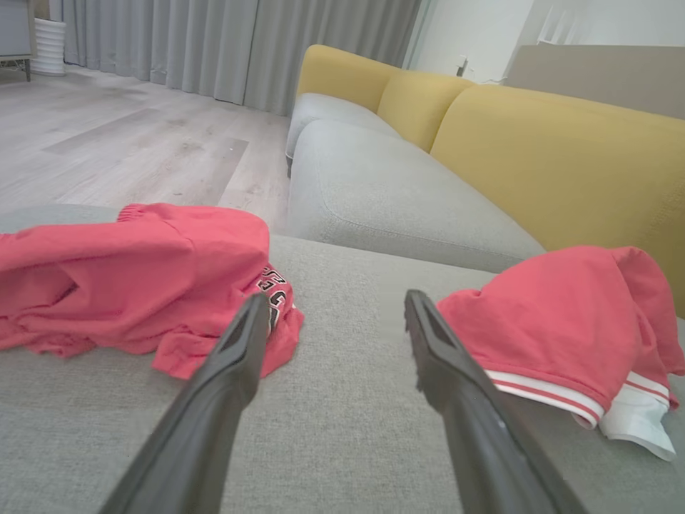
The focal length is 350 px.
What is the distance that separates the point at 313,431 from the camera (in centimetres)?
20.4

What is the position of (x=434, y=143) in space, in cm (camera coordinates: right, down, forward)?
(42.8, -53.2, 166.3)

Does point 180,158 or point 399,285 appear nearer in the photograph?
point 399,285

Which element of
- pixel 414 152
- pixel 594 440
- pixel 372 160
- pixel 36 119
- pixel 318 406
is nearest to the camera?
pixel 318 406

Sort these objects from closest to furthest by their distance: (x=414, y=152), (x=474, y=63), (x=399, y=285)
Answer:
(x=399, y=285) < (x=414, y=152) < (x=474, y=63)

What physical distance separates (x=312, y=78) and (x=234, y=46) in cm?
112.5

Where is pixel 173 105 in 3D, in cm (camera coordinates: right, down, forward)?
(-130.5, -117.0, 267.9)

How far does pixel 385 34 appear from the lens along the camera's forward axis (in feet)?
11.07

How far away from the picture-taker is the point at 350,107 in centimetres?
230.4

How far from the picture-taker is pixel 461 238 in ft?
2.33

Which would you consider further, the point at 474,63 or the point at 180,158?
the point at 474,63

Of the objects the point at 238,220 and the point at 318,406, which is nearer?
the point at 318,406

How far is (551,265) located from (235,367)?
0.994 ft

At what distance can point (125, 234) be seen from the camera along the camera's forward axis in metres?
0.19

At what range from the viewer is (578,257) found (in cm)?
30.4

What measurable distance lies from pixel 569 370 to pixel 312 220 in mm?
534

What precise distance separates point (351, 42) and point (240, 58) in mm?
1056

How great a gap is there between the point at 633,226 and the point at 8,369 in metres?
0.93

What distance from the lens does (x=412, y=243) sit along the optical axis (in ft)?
2.21

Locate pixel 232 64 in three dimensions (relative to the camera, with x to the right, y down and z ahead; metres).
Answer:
(-1.042, -1.818, 3.315)

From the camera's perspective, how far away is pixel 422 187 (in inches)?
34.67

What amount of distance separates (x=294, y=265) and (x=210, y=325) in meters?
0.17

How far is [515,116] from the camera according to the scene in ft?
3.68
